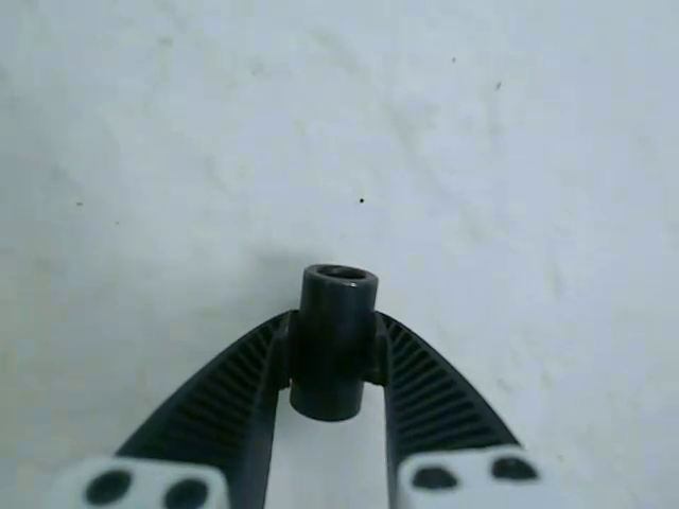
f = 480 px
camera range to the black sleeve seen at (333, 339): 0.115 metres
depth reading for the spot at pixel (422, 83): 0.136 metres
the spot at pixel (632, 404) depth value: 0.143 metres
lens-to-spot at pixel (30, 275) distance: 0.129 metres
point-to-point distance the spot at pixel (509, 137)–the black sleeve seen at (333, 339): 0.078 metres
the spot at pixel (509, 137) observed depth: 0.138 metres
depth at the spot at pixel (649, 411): 0.144 metres
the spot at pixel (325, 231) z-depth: 0.135 metres
